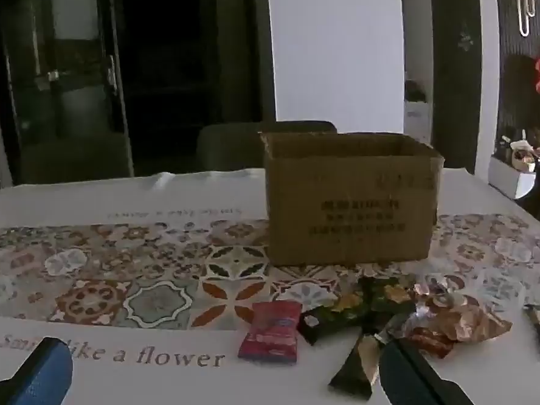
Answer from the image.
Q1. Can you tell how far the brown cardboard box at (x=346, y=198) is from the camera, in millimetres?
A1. 446 millimetres

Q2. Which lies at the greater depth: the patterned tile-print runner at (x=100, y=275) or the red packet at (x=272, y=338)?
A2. the patterned tile-print runner

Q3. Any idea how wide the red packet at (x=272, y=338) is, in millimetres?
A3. 48 millimetres

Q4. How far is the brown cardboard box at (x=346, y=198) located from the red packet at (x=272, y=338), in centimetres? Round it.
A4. 20 centimetres

